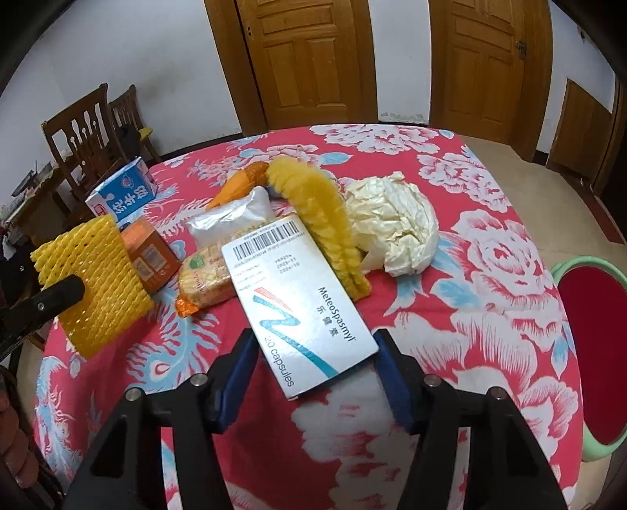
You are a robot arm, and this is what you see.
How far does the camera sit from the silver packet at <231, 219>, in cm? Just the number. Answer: 17.0
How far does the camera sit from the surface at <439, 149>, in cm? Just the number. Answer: 24.8
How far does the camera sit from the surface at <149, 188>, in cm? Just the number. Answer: 27.0
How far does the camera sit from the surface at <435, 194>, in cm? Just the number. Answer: 19.5
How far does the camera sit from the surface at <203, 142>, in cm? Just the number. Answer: 164.2
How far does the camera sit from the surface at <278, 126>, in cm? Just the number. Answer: 172.7
